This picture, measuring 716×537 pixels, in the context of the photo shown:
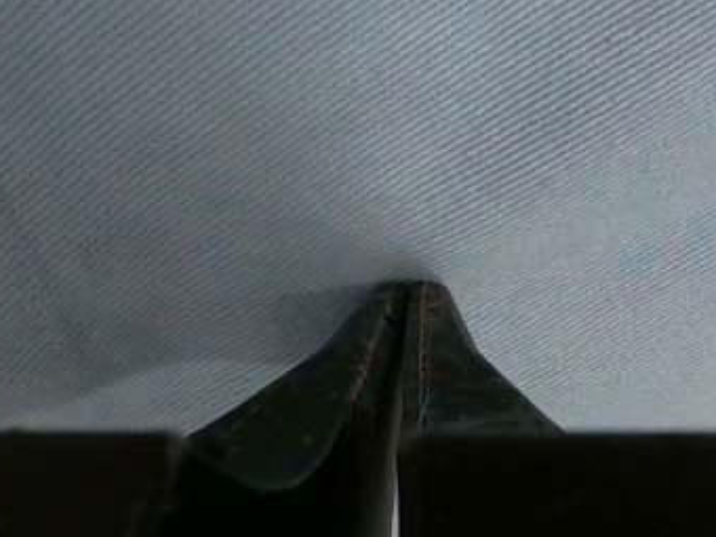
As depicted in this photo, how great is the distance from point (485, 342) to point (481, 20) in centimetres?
6.7

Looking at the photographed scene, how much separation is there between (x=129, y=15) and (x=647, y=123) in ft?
0.27

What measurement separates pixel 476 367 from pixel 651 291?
6.9 cm

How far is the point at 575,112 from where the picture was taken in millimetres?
131

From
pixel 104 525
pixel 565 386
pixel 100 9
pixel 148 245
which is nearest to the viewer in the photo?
pixel 104 525

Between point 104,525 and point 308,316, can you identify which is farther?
point 308,316

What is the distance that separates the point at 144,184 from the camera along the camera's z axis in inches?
5.41

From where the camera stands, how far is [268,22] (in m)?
0.12

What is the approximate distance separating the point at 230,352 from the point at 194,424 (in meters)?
0.02

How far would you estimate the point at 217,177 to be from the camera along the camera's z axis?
5.40 inches

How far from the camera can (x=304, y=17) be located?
0.12 m

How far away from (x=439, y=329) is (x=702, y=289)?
68mm

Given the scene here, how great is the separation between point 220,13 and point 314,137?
25 millimetres

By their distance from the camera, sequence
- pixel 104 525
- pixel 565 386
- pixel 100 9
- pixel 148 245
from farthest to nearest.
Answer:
pixel 565 386 > pixel 148 245 > pixel 100 9 > pixel 104 525

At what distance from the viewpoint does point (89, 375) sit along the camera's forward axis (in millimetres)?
163

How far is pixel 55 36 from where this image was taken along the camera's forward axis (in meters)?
0.12

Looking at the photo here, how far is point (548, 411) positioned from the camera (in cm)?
17.5

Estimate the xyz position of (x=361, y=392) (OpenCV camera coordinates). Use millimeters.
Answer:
(1, 14, 94)

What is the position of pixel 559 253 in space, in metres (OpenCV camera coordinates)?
(0.037, -0.003, 0.149)

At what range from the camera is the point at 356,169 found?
13.7cm

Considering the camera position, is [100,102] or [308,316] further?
[308,316]

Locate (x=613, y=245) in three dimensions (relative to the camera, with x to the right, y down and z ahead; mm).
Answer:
(47, -4, 148)
